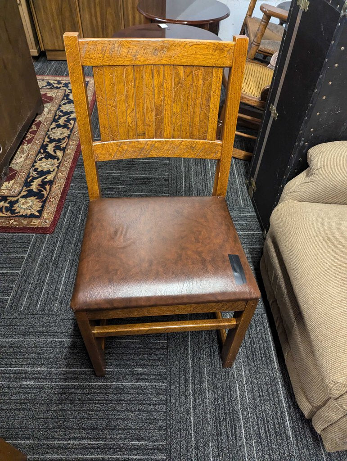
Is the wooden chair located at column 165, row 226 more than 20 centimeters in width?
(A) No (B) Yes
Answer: (B) Yes
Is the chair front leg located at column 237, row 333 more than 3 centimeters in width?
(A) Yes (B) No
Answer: (A) Yes
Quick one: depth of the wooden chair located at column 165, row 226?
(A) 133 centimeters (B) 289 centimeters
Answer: (A) 133 centimeters
